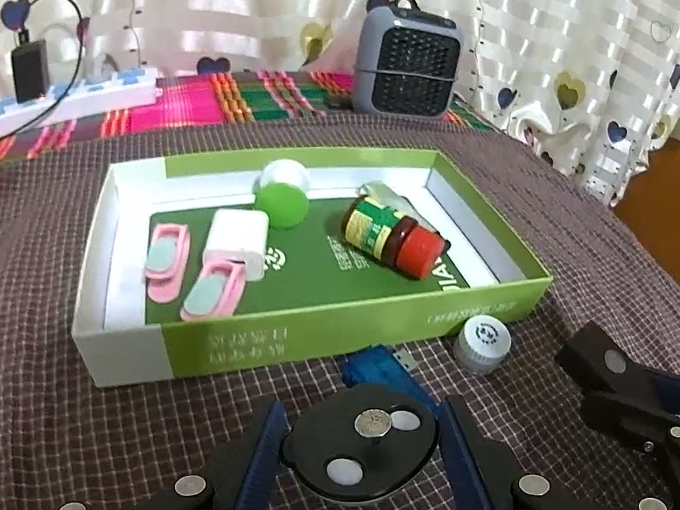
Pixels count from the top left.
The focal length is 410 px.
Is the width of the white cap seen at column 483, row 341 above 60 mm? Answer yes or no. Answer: No.
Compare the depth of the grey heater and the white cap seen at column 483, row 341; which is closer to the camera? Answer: The white cap.
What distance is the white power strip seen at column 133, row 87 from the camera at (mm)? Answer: 350 mm.
